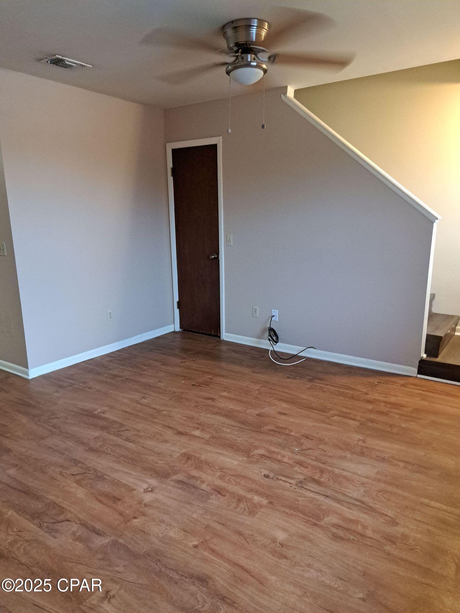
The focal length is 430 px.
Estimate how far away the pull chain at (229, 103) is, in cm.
270.7
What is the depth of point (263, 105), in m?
2.583
